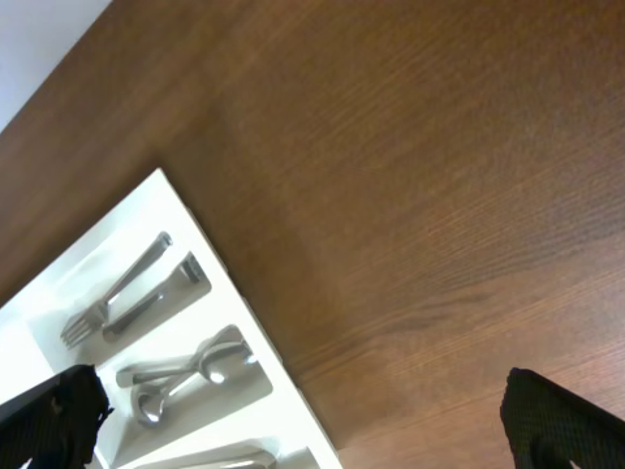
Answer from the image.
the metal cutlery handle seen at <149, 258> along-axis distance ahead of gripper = 12.3 inches
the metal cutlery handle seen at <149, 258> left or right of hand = left
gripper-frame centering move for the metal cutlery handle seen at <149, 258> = left: 6.2 inches, down: 5.3 inches
